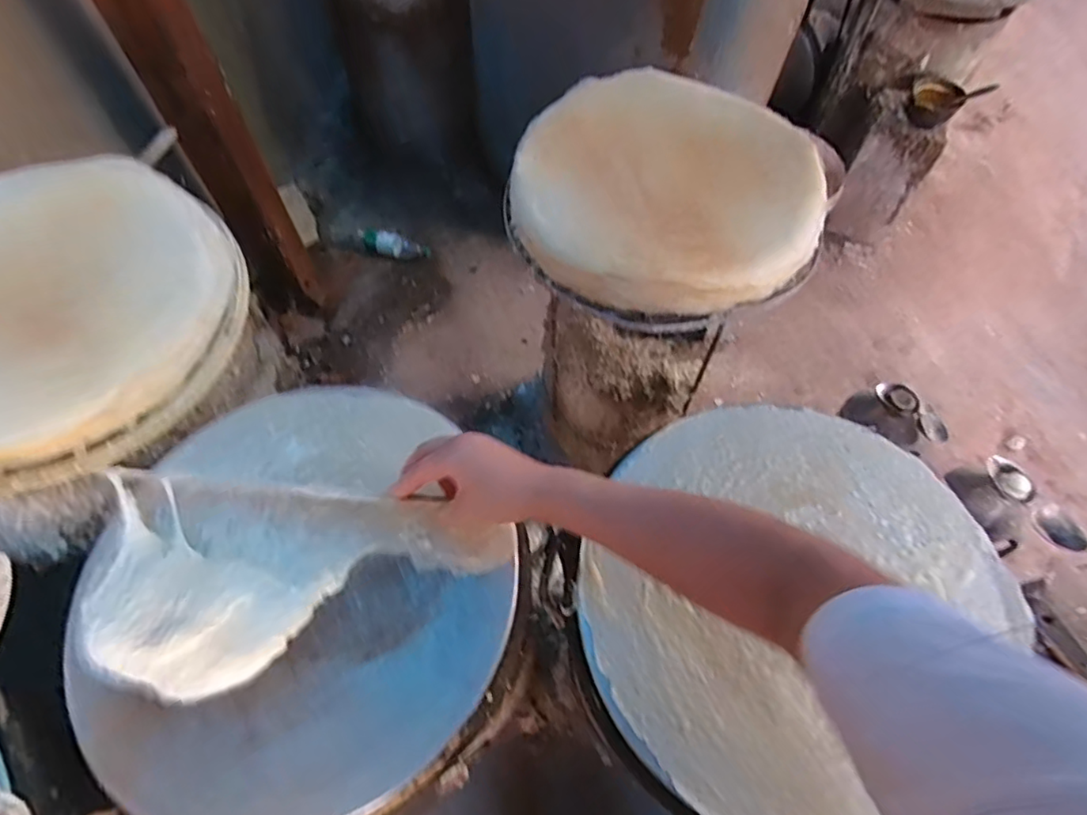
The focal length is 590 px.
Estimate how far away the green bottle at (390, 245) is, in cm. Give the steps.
Edge pixels: (360, 239), (429, 252)
Physical size ≈ 21.0 cm
Apparent size = √((429 - 360)² + (252 - 239)²) = 70 px
Depth = focal length · physical size / apparent size = 590 · 21.0 / 70 = 177.0 cm
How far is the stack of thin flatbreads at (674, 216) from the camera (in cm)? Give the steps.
Edge pixels: (516, 150), (814, 259)
Physical size ≈ 38.9 cm
Apparent size = √((814 - 516)² + (259 - 150)²) = 317 px
Depth = focal length · physical size / apparent size = 590 · 38.9 / 317 = 72.4 cm
